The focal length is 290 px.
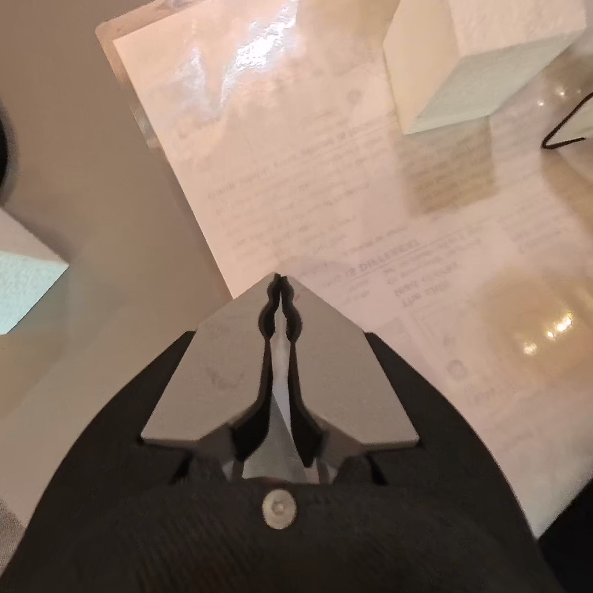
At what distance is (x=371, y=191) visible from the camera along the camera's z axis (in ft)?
0.519

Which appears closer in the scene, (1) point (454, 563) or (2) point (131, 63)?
(1) point (454, 563)

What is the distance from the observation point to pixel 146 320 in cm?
14.8

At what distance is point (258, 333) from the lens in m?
0.093

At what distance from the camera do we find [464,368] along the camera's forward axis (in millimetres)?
156

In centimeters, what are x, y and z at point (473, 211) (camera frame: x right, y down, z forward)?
(9.3, -4.5, 16.1)

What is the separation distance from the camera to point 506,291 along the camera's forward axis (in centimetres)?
16.0

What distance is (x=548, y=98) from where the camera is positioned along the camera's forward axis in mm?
165

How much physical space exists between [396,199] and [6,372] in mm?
223

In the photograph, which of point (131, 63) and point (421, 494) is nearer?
point (421, 494)

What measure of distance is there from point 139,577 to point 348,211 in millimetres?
153

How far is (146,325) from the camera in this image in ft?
0.486

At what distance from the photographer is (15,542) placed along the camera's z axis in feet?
2.781

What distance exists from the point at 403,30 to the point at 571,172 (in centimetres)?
11.4

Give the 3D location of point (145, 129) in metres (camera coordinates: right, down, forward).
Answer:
(-0.081, -0.088, 0.152)

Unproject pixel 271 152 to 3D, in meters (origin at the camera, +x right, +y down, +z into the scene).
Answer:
(-0.014, -0.076, 0.156)

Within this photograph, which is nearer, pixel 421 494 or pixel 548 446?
pixel 421 494

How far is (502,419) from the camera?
156mm

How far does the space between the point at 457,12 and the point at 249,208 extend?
4.27 inches

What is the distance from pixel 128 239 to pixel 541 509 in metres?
0.257

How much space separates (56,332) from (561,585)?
280 mm
